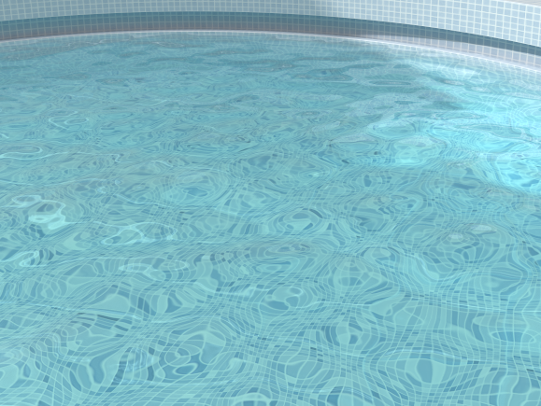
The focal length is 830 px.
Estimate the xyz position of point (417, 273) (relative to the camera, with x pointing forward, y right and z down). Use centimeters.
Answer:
(218, 39, 18)

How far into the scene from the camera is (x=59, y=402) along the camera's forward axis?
67.6 inches

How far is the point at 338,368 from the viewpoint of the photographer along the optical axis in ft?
5.89

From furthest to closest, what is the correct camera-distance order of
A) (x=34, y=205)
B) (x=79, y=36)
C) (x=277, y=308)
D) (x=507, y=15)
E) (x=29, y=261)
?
(x=79, y=36) > (x=507, y=15) > (x=34, y=205) > (x=29, y=261) > (x=277, y=308)

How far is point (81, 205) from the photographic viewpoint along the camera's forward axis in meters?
2.66

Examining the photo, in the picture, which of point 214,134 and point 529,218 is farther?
point 214,134

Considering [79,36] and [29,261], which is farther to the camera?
[79,36]

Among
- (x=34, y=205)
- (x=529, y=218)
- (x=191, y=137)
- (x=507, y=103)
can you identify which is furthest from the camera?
(x=507, y=103)

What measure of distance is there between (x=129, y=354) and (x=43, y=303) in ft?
1.12

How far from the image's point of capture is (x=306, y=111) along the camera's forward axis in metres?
3.59

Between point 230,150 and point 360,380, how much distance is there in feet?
5.00

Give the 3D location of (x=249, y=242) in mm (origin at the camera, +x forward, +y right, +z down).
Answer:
(2384, -60, 111)

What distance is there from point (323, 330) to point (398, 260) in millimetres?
411

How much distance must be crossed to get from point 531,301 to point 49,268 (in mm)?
1253

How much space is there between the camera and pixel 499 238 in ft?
7.75

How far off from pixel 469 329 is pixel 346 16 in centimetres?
336

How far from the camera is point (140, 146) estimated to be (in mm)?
3194

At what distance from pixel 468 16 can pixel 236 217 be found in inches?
97.8

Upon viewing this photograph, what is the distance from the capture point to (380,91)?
3882mm

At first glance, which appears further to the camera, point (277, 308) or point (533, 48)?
point (533, 48)

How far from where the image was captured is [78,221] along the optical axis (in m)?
2.55

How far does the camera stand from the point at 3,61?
4588 mm

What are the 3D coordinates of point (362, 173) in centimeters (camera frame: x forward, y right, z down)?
(288, 32, -10)
